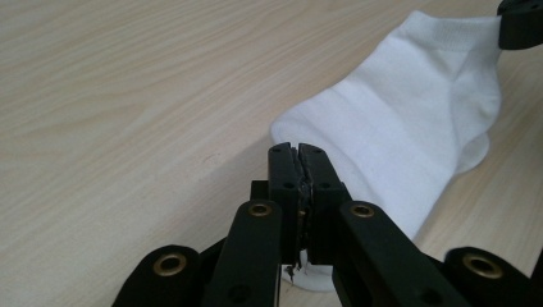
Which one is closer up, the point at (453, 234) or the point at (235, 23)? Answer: the point at (453, 234)
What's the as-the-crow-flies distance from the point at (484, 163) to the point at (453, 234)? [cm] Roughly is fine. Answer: 7 cm
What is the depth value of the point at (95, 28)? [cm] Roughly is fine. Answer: 22 cm
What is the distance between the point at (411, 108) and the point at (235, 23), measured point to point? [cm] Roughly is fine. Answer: 17 cm
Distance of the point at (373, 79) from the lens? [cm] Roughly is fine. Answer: 17 cm
